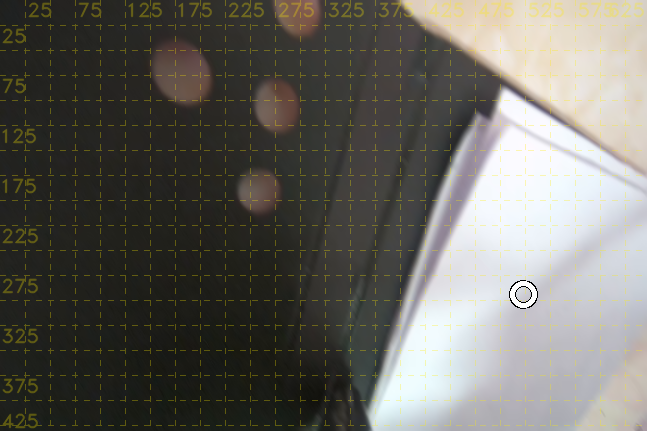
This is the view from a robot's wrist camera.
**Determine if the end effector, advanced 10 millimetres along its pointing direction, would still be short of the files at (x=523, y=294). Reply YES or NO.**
YES

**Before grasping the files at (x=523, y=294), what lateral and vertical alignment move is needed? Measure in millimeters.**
right 70, up 19

